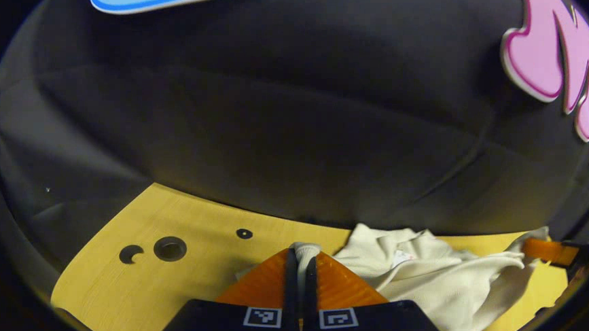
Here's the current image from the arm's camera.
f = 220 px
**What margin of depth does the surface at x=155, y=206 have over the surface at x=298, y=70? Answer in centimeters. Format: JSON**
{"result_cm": 19.0}

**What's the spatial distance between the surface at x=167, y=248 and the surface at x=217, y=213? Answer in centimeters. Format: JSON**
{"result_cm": 11.2}

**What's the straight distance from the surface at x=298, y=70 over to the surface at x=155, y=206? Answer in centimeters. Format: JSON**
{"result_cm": 35.9}

